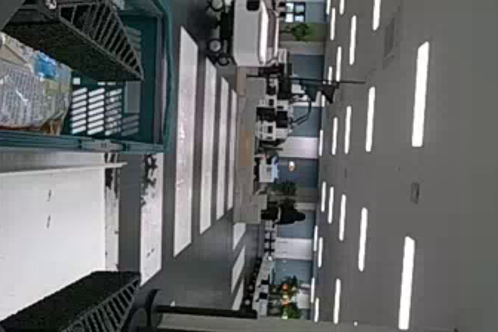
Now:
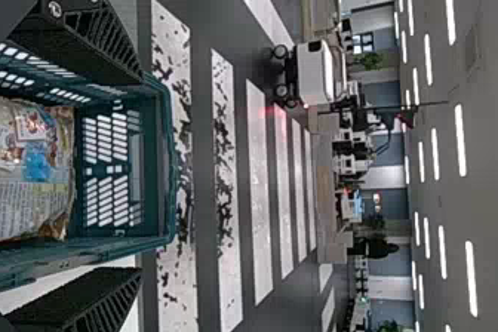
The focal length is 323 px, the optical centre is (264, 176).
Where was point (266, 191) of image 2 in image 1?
[191, 147]
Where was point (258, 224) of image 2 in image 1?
[181, 178]
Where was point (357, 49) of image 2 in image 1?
[290, 17]
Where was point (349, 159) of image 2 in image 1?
[270, 125]
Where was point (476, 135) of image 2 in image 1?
[383, 116]
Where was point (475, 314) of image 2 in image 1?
[361, 269]
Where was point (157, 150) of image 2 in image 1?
[156, 67]
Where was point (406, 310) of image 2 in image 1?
[306, 268]
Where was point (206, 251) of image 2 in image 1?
[130, 198]
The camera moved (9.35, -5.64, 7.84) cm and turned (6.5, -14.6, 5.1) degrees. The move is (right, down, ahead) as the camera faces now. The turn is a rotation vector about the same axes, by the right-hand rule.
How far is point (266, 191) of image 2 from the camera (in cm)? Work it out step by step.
Same point in image 1: (191, 147)
Lens distortion: small
With the camera's turn undone = (191, 147) rotated by (-6.5, 14.6, -5.1) degrees = (274, 187)
Parallax in x = 274 - 266 = 8 px, too small to triangulate
Depth ~ 358.5 cm
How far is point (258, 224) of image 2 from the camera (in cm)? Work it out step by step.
Same point in image 1: (181, 178)
Lens distortion: small
With the camera's turn undone = (181, 178) rotated by (-6.5, 14.6, -5.1) degrees = (267, 218)
Parallax in x = 267 - 258 = 9 px, too small to triangulate
Depth ~ 331.6 cm
